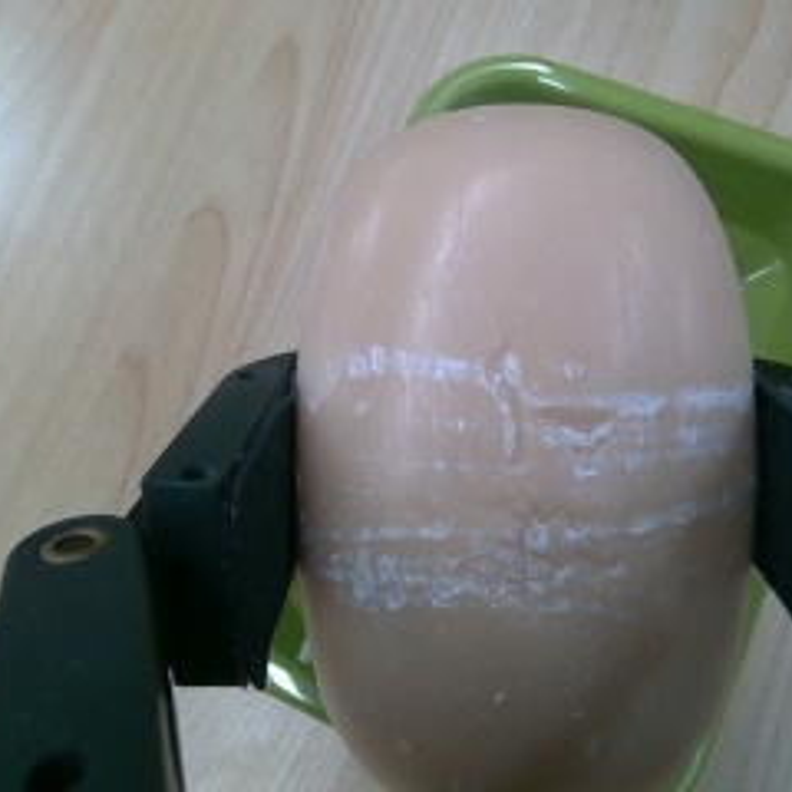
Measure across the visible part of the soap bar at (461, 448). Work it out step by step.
Actual span ≈ 5.1 cm
Endpoints: (298, 448), (754, 448)
Apparent span = 754 - 298 = 456 px
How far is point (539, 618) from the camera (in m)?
0.071
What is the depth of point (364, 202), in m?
0.082
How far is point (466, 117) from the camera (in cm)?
8.6
